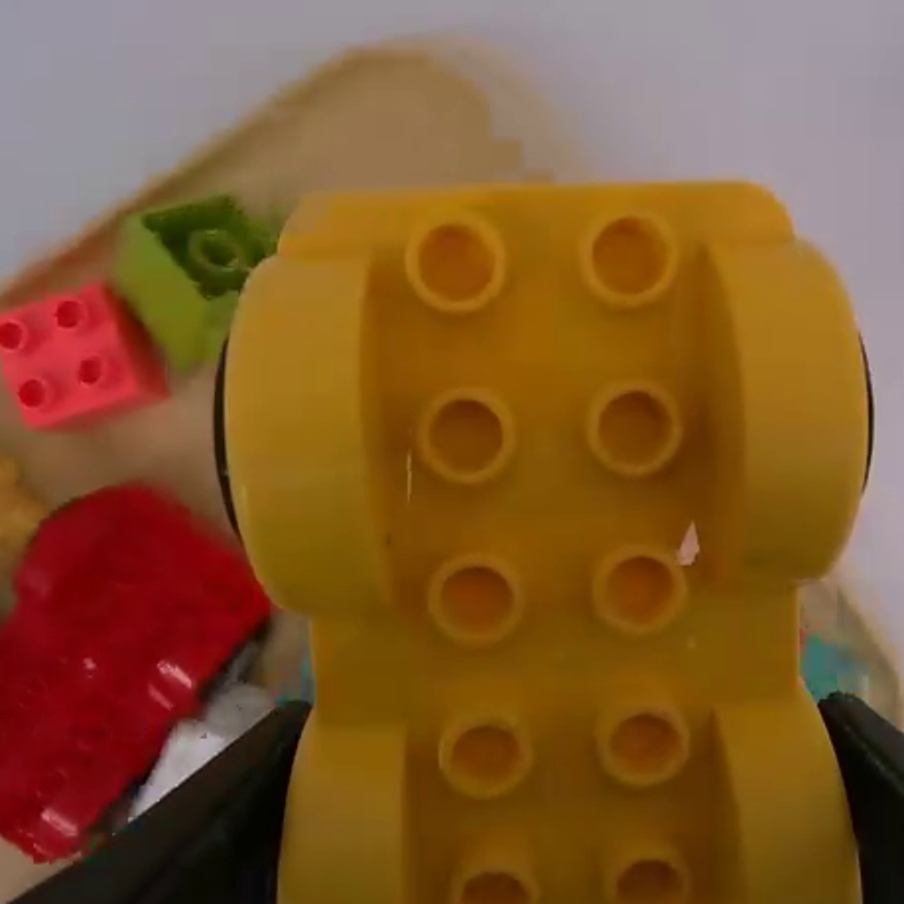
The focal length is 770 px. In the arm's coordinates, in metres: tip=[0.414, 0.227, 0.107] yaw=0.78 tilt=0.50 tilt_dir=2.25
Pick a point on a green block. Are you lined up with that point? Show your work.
Green block: pixel (188, 257)
Going straight down, the gripper lands at: (574, 741)
Offset right in the picture: about -0.095 m
Offset up in the picture: about 0.094 m
Picture right, in the arm's axes = (cos(yaw), sin(yaw)) = (cos(0.78), sin(0.78)) = (0.711, 0.703)
Picture up, in the arm's axes = (-sin(yaw), cos(yaw)) = (-0.703, 0.711)
Move = offset right * picture right + offset up * picture up = -0.095 * (0.711, 0.703) + 0.094 * (-0.703, 0.711) = (-0.134, 0.000) m
Target = tip + move = (0.414, 0.227) + (-0.134, 0.000) = (0.280, 0.227) m
Distance to move = sqrt((-0.134)^2 + 0.000^2) = 0.134 m
Lined up (within 0.02 m)? 0.134 >= 0.02, so no
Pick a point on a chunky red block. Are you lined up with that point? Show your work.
Chunky red block: pixel (77, 361)
Going straight down, the gripper lands at: (574, 741)
Offset right in the picture: about -0.126 m
Offset up in the picture: about 0.066 m
Picture right, in the arm's axes = (cos(yaw), sin(yaw)) = (cos(0.78), sin(0.78)) = (0.711, 0.703)
Picture up, in the arm's axes = (-sin(yaw), cos(yaw)) = (-0.703, 0.711)
Move = offset right * picture right + offset up * picture up = -0.126 * (0.711, 0.703) + 0.066 * (-0.703, 0.711) = (-0.136, -0.042) m
Target = tip + move = (0.414, 0.227) + (-0.136, -0.042) = (0.278, 0.185) m
Distance to move = sqrt((-0.136)^2 + (-0.042)^2) = 0.142 m
Lined up (within 0.02 m)? 0.142 >= 0.02, so no
